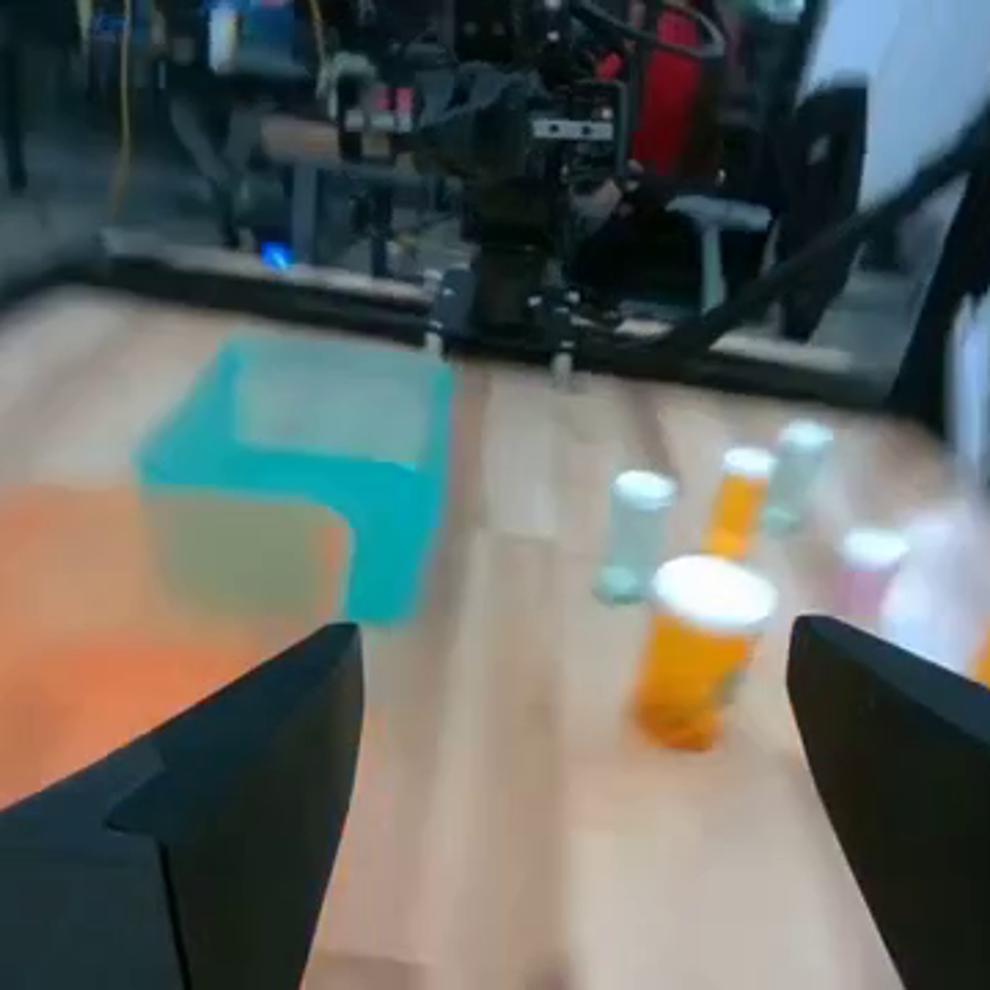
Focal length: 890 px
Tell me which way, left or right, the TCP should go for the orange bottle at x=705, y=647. From what I can see, right.
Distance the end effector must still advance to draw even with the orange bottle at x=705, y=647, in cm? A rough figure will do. 20 cm or so.
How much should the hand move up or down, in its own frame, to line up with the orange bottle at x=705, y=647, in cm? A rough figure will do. You'd move 11 cm down.
